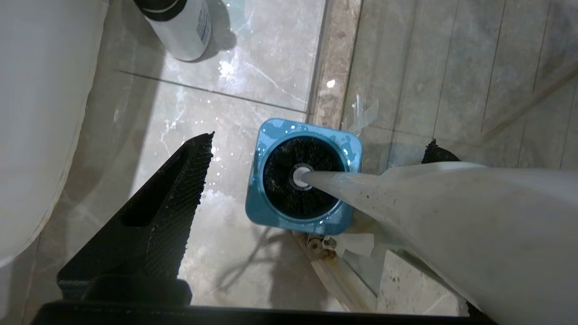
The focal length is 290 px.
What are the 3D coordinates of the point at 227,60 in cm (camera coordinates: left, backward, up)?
(9.2, -43.3, 14.8)

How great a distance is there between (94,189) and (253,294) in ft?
0.904

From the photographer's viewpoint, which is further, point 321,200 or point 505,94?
point 505,94

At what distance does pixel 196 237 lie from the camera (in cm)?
42.2

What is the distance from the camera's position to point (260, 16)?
1.421 ft

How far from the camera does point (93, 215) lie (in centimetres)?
41.0

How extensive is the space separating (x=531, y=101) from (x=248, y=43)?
1.508 feet

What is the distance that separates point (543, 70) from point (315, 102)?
39.0 cm

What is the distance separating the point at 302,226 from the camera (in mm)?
269

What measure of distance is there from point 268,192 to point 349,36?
250mm

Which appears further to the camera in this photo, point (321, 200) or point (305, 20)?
point (305, 20)

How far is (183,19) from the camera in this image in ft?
1.051

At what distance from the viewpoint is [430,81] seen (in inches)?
17.23

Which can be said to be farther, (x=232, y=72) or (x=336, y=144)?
(x=232, y=72)

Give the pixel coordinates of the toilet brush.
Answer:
(307, 181)

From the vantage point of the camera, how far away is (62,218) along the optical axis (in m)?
0.405

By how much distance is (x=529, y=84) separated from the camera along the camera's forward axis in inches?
18.24

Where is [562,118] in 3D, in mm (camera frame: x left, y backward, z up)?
(-456, -478, 68)
